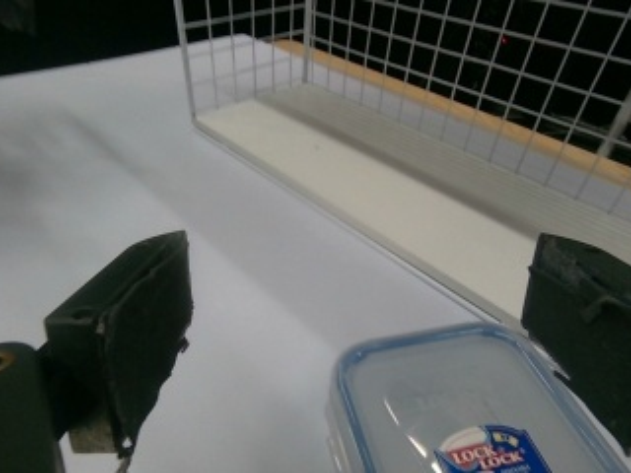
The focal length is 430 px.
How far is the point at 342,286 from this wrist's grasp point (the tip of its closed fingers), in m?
0.17

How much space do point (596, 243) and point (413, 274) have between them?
0.457 ft

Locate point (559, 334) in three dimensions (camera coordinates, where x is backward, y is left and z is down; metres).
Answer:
(-0.082, -0.047, 0.019)

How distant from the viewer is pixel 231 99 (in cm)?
48.0

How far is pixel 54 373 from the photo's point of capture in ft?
0.20

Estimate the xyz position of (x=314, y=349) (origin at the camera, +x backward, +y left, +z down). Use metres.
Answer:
(-0.238, 0.000, 0.063)

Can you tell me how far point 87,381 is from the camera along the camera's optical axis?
6.2cm

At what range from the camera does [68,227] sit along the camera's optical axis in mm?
303

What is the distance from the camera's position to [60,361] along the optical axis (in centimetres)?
6.1

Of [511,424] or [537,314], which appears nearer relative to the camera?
[537,314]

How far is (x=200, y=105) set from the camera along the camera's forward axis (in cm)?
46.6

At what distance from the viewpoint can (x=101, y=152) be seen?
383mm

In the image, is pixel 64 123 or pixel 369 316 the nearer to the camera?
pixel 369 316

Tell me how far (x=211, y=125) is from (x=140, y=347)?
36.8 centimetres

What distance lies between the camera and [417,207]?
12.78 inches

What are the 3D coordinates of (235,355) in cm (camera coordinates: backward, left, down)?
(-23.2, 4.3, 6.5)

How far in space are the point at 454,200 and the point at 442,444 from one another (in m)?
0.22

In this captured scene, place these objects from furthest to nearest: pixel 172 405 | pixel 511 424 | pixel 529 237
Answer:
pixel 529 237, pixel 172 405, pixel 511 424

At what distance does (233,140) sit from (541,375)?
307 millimetres

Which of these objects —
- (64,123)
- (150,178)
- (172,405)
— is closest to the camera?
(172,405)

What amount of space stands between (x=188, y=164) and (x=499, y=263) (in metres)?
0.27

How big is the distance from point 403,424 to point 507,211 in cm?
22.6

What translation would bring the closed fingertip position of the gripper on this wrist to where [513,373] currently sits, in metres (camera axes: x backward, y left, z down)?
(-0.062, -0.072, 0.050)

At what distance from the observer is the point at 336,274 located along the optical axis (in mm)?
285

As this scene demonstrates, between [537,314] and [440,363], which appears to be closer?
[537,314]

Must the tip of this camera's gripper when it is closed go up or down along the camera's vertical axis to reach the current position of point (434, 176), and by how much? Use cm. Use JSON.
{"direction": "up", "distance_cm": 5.7}

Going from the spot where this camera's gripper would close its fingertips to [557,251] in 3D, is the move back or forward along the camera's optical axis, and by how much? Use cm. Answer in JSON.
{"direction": "back", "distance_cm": 3.0}
